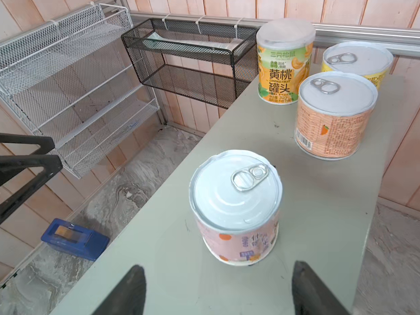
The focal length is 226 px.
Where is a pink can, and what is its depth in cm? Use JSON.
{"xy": [236, 204], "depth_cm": 17.2}
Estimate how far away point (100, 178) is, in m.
0.82
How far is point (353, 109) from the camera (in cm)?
22.1
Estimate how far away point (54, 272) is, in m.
0.60
